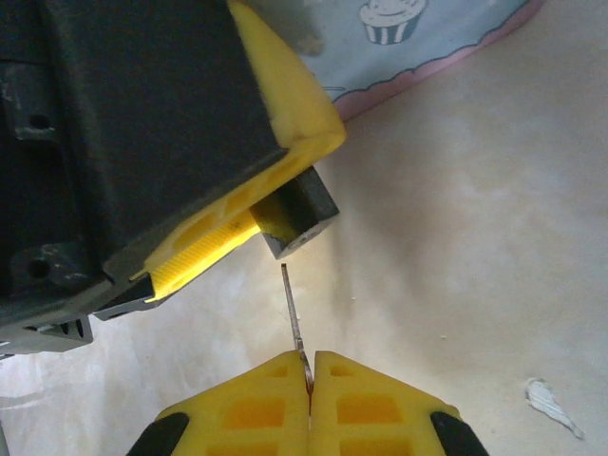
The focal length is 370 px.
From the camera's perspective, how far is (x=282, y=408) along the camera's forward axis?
0.220 feet

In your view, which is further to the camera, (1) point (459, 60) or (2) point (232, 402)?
(1) point (459, 60)

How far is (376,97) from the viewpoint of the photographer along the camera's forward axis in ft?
0.404

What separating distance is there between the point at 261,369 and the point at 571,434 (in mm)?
66

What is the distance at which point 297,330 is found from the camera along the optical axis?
0.403ft

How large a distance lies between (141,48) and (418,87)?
8.6 cm

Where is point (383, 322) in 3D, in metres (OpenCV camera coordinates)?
(0.023, 0.028, 0.108)

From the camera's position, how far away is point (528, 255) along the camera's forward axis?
89 millimetres

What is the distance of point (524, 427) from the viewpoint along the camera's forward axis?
81 millimetres

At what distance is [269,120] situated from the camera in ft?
0.241

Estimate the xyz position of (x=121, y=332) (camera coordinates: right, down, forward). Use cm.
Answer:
(-10.1, 5.7, 20.1)

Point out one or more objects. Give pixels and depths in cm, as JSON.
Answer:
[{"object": "white scrap", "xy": [550, 404], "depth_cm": 8.0}, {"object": "key", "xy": [293, 307], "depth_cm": 12.8}, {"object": "dark padlock", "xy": [302, 212], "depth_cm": 9.4}]

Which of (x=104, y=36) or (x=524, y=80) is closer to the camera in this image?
(x=104, y=36)

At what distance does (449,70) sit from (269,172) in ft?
0.249

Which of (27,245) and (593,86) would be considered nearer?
(27,245)

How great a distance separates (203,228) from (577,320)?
84 millimetres

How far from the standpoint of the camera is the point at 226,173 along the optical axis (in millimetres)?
68

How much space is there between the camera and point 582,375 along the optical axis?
78mm
